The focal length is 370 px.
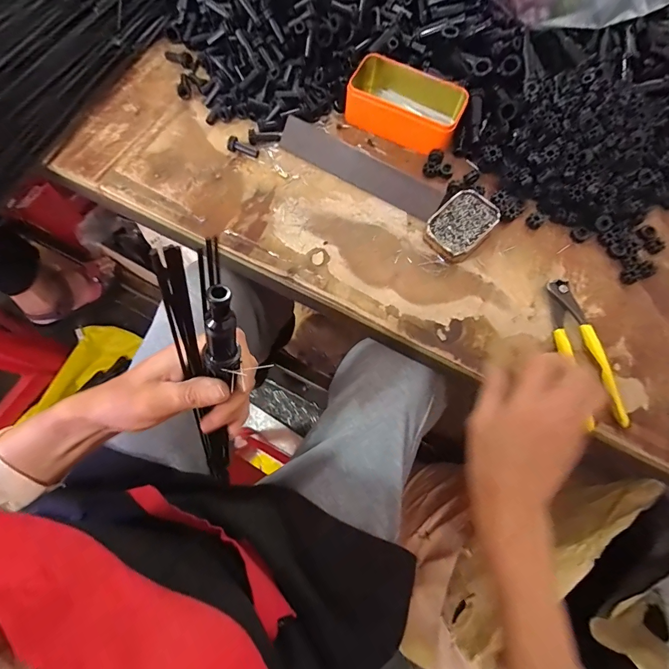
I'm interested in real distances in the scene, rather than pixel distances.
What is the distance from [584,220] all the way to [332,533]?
18.90 inches

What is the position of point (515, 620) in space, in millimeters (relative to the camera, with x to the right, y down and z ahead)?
(133, 210, 273)

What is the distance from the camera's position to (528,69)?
0.47m

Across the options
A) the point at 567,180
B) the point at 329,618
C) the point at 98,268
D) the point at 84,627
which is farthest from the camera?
the point at 98,268

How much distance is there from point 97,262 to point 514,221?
100.0 centimetres

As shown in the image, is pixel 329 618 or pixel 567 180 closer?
pixel 329 618

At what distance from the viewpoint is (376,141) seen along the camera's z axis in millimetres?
491

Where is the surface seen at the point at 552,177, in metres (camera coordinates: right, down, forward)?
(0.259, -0.187, 0.443)

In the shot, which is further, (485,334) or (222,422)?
(485,334)

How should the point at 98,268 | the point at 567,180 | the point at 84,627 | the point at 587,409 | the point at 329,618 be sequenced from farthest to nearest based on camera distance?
1. the point at 98,268
2. the point at 567,180
3. the point at 329,618
4. the point at 587,409
5. the point at 84,627

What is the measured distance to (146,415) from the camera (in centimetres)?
26.6

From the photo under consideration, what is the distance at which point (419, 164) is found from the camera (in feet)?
1.58

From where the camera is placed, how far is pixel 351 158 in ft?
1.52

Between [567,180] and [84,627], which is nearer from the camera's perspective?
[84,627]

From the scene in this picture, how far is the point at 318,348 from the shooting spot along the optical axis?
3.711ft

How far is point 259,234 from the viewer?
17.30 inches

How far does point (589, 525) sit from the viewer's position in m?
0.44

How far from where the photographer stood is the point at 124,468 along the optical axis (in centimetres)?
44.0

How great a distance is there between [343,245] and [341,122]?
7.38 inches

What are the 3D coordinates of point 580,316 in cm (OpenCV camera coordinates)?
(27.8, -2.0, 42.1)

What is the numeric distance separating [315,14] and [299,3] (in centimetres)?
2.5

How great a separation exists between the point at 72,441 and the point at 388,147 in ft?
1.57

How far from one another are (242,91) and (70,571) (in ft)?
1.72
